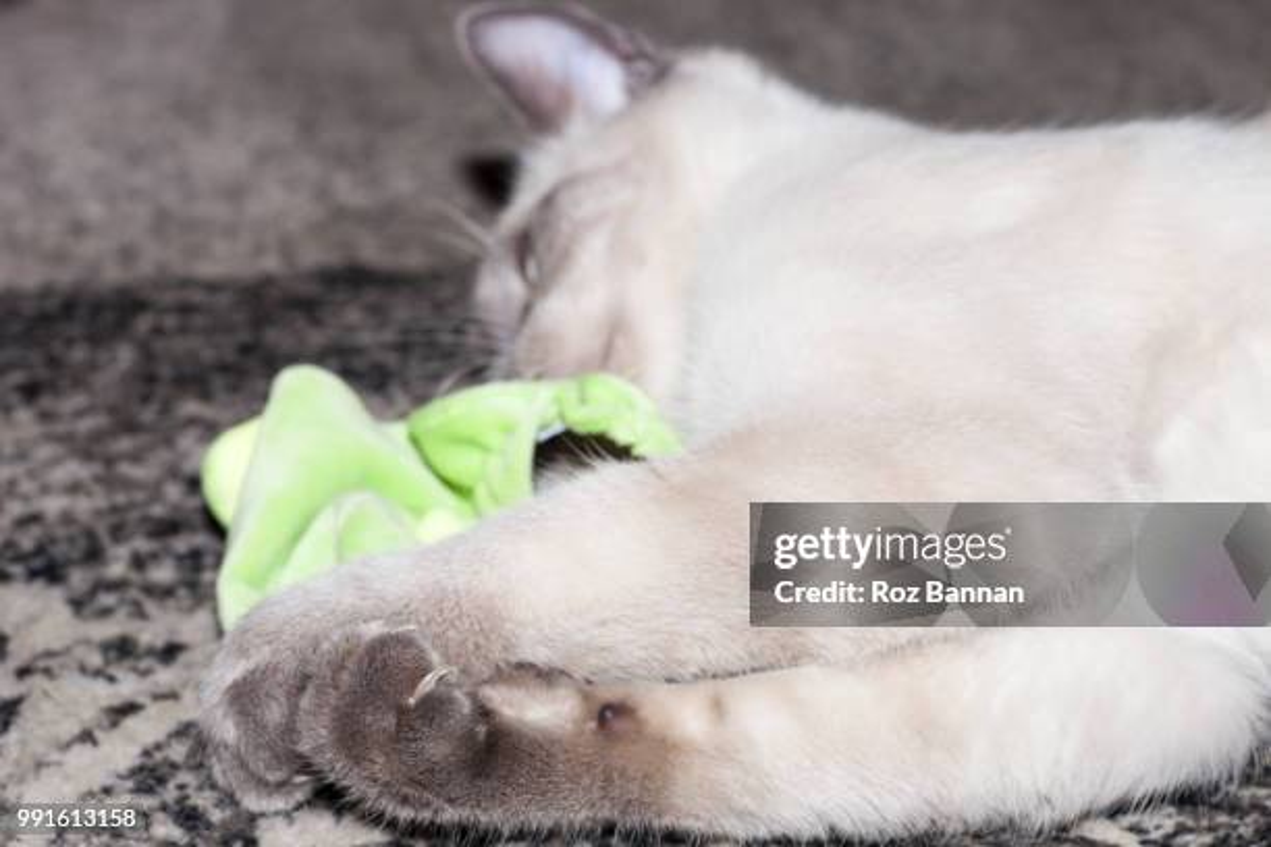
In this image, the depth of the green plush toy at pixel (389, 470) is roughly 23.7 inches.
In this image, the depth of the spot at (518, 401) is roughly 23.7 inches.
In this image, the depth of the spot at (732, 73) is roughly 30.4 inches.
In this image, the depth of the spot at (376, 706) is roughly 19.7 inches.
In this image, the depth of the spot at (983, 486) is roughly 20.8 inches.
Straight-line distance, the spot at (983, 486) to the green plush toy at pixel (389, 470): 6.2 inches.
